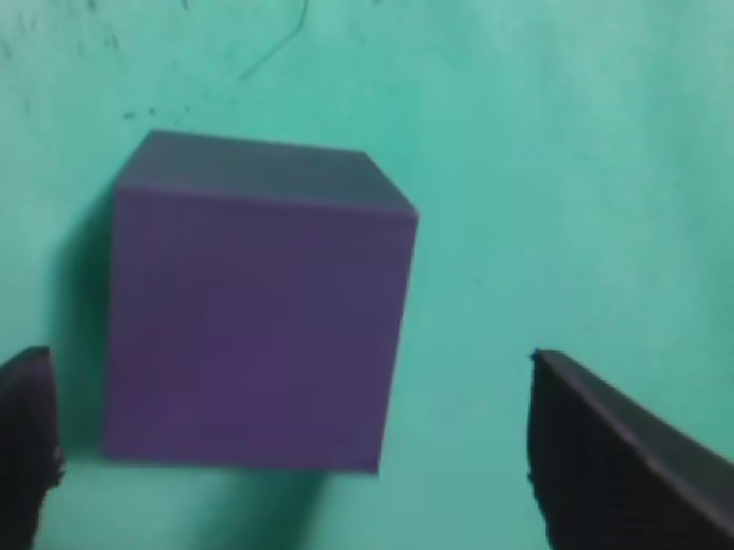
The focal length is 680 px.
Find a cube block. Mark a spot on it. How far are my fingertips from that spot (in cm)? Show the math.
Where the fingertips would meet: pixel (287, 342), depth ~ 12.1 cm
Cube block: pixel (249, 330), depth ~ 12.5 cm
Ahead = object depth - fingertip depth = 12.5 - 12.1 = 0.4 cm
Right of the fingertips ~ -0.7 cm
Down from the fingertips ~ -0.1 cm
Total distance = sqrt(ahead**2 + right**2 + down**2) = sqrt(0.4**2 + (-0.7)**2 + (-0.1)**2) = 0.8 cm
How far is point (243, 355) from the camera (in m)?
0.126
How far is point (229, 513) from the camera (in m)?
0.198
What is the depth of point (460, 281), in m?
0.186
